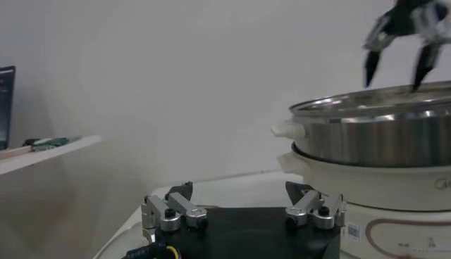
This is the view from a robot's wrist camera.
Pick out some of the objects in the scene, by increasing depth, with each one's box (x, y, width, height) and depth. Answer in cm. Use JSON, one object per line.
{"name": "stainless steel steamer pot", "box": [272, 82, 179, 86], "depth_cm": 25.0}
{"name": "white electric cooker", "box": [272, 82, 179, 177], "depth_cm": 25.9}
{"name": "white shelf", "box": [0, 136, 101, 39], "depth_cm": 41.1}
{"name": "green object", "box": [31, 137, 50, 14], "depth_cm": 51.1}
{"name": "black monitor", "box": [0, 66, 16, 84], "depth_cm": 65.3}

